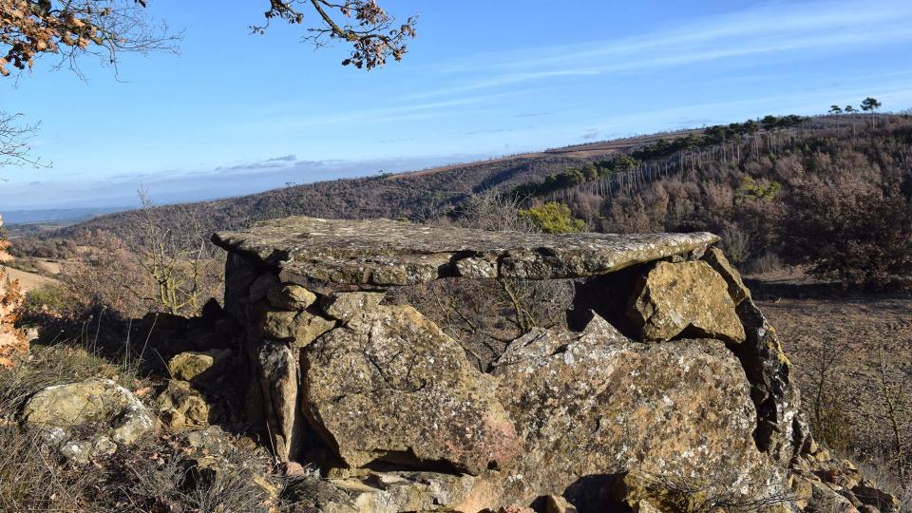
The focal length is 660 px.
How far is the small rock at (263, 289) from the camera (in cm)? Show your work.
Edges: (274, 275), (249, 300)
Actual size: about 33.3 cm
Size in the image = sqrt((274 - 249)^2 + (300 - 275)^2) = 35 px
Distance = focal length * actual size / size in the image = 660 * 33.3 / 35 = 627.9 cm
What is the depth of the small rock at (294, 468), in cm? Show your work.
Edges: (281, 469), (305, 469)
Actual size: about 19.1 cm
Size in the image = 305 - 281 = 24 px
Distance = focal length * actual size / size in the image = 660 * 19.1 / 24 = 525.3 cm
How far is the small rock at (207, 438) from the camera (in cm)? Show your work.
Edges: (185, 440), (228, 440)
Actual size: about 33.9 cm
Size in the image = 228 - 185 = 43 px
Distance = focal length * actual size / size in the image = 660 * 33.9 / 43 = 520.3 cm
